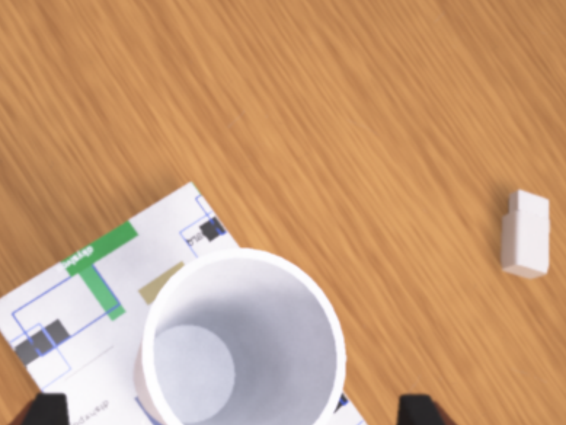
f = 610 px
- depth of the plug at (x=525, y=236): 15.2 inches
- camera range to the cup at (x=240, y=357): 11.0 inches
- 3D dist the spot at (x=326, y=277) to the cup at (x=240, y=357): 3.3 inches
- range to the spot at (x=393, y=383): 13.3 inches
